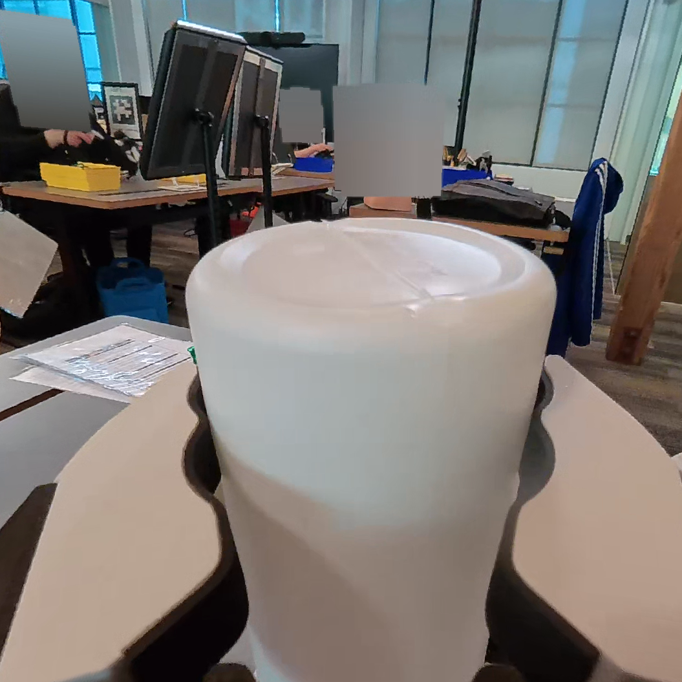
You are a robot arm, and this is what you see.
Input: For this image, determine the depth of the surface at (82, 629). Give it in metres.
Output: 0.064 m.
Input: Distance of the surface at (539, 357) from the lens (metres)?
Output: 0.097 m.
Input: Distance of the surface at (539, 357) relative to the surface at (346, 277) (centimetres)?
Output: 3.9 cm.
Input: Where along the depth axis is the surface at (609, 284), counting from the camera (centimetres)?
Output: 439.6 cm.
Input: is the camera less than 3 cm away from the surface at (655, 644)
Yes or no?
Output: No.
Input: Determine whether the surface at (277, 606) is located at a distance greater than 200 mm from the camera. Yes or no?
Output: No.
